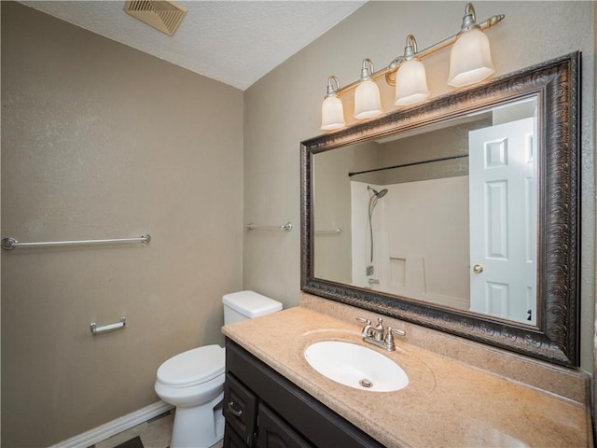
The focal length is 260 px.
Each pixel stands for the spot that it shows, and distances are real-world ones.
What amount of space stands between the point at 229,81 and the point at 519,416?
7.64 ft

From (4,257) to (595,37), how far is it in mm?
2406

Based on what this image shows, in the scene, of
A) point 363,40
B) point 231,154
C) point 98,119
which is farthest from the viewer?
point 231,154

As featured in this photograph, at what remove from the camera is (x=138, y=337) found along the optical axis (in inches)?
64.6

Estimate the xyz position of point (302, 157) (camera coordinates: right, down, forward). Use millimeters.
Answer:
(25, -397, 1518)

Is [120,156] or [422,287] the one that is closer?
[422,287]

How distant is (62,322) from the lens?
140cm

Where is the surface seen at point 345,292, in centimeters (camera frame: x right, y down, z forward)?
(24, 34, 128)

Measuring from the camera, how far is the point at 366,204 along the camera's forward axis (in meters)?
1.24

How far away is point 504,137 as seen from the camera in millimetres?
831

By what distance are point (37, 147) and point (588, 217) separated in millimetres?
2277

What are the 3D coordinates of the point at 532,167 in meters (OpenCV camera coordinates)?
(0.71, -0.17, 0.77)

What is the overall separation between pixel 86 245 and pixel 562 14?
7.31ft

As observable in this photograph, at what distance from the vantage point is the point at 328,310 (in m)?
1.35

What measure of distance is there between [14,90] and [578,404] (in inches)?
99.7

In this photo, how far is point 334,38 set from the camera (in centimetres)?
136

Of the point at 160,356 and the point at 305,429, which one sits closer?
the point at 305,429

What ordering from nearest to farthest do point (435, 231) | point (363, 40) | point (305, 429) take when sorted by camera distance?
point (305, 429), point (435, 231), point (363, 40)

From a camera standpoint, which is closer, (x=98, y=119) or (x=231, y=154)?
(x=98, y=119)

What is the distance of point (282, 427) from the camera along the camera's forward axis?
0.84 meters

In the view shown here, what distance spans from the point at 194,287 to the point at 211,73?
1566 millimetres

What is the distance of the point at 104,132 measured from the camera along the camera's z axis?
1.51 m

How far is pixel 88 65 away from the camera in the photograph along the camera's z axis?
4.82 ft
